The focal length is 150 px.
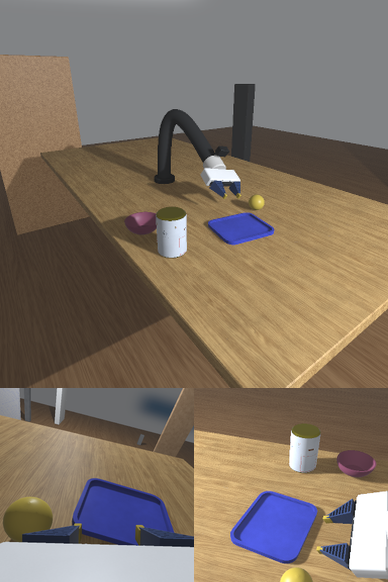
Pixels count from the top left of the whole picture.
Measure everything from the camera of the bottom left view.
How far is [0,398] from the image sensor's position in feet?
7.21

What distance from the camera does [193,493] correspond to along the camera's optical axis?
1.266ft

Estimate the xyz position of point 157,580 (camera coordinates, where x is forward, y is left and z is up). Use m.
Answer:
(0.054, -0.022, -0.035)

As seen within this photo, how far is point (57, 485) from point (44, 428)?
33.7 cm

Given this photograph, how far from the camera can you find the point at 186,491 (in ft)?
1.27

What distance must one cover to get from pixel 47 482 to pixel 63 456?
12.5 centimetres

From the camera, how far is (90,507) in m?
0.25

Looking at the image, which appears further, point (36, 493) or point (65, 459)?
point (65, 459)

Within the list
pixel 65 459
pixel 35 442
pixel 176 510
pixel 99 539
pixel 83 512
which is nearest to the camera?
pixel 99 539

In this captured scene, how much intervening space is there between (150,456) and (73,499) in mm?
395

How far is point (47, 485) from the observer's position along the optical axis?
0.27 metres

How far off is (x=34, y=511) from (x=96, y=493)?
0.14m

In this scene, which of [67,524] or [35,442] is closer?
[67,524]

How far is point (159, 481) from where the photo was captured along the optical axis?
394 mm

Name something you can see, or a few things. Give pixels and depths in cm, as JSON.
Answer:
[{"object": "tray", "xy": [118, 512], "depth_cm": 25.3}, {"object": "ball", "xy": [26, 517], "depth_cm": 15.0}]

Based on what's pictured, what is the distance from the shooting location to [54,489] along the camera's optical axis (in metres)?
0.27

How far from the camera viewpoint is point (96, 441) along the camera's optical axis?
1.788ft

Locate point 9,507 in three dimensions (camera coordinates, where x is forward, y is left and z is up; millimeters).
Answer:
(157, 92, -24)
